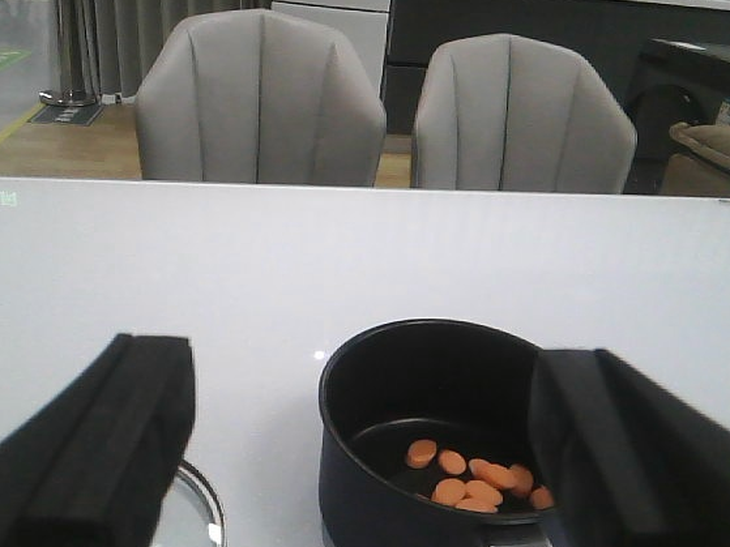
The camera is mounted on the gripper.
Need the closer of the point at (507,329) and the point at (307,133) to the camera. the point at (507,329)
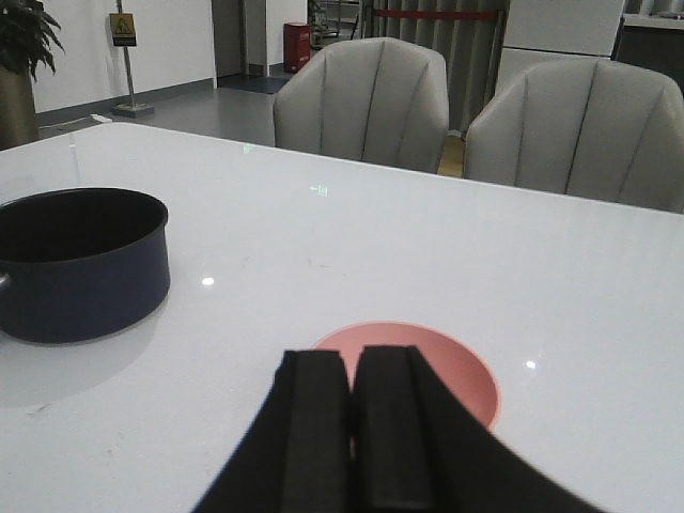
Need the closer of the point at (114,297) and the point at (89,244) to the camera. the point at (114,297)
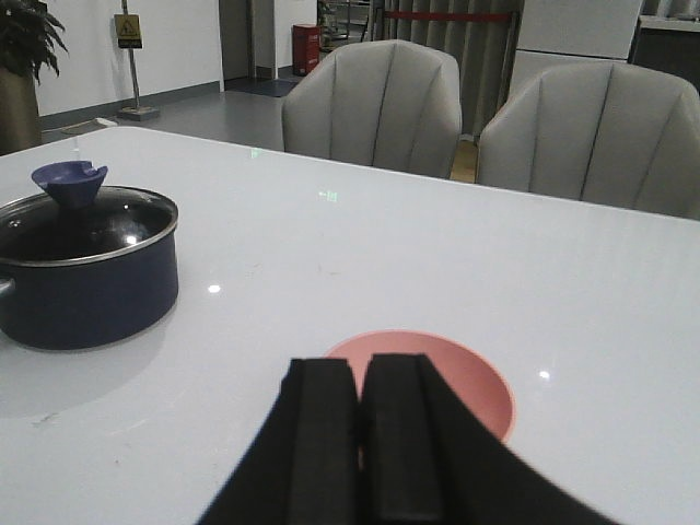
Need the closer of the point at (662,172) and the point at (412,489) to the camera. the point at (412,489)
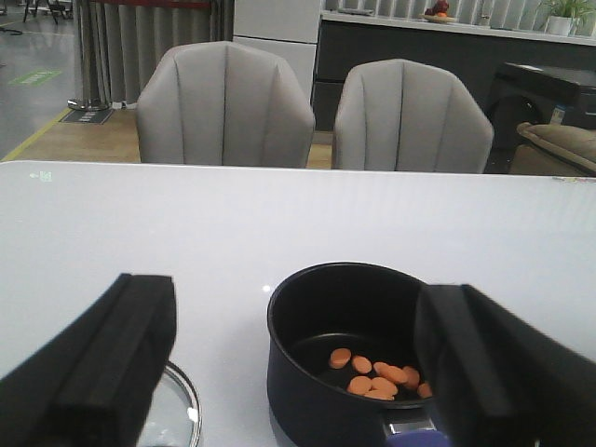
Need the closer of the point at (280,138) and the point at (494,426) to the camera. the point at (494,426)
